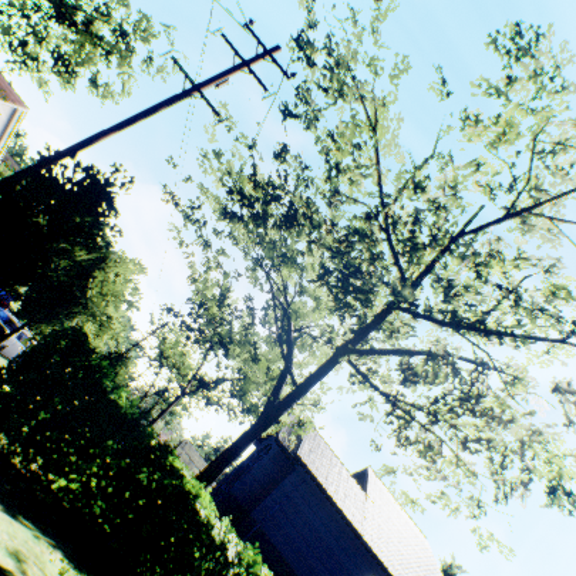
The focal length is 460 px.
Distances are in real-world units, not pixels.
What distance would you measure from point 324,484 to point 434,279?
1405cm

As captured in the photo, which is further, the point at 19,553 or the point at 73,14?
the point at 73,14

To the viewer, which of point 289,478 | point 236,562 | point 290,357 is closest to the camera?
point 236,562

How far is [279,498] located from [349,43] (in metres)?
18.7

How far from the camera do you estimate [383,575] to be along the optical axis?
70.4 feet

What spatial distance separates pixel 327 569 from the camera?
68.0 ft

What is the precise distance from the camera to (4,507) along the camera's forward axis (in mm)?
7864

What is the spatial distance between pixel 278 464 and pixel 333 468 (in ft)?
11.6

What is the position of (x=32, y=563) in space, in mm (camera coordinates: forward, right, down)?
(6559, -3914, 4231)

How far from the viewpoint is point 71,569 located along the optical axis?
7740 millimetres

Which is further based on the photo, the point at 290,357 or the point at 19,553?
the point at 290,357

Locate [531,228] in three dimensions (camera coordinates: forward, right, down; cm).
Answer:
(1148, 590, -141)

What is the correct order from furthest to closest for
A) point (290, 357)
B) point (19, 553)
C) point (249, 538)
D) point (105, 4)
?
point (105, 4)
point (249, 538)
point (290, 357)
point (19, 553)

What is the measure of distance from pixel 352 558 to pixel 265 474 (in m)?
5.69

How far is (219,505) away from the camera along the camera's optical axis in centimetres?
2052

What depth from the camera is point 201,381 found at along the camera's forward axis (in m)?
43.9

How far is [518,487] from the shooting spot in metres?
15.1

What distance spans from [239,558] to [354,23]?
46.6ft

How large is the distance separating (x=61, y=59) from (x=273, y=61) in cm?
1651

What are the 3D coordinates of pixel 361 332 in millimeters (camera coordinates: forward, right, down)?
(12989, 2082, 1299)

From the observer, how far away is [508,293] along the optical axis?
1106 centimetres

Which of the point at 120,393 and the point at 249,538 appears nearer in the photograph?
the point at 120,393

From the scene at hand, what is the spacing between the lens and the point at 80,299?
17.6m
